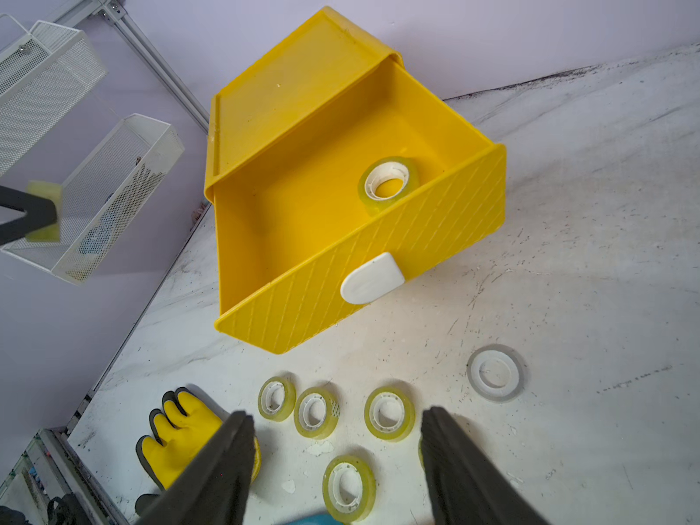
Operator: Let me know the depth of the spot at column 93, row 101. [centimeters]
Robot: 57.1 cm.
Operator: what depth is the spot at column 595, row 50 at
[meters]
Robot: 0.406 m.
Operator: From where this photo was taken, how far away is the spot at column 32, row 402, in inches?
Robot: 20.9 in.
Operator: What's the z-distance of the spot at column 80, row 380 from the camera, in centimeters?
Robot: 58.5 cm.
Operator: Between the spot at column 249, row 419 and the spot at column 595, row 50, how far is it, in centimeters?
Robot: 57.0 cm.
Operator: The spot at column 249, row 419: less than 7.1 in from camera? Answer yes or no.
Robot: Yes.
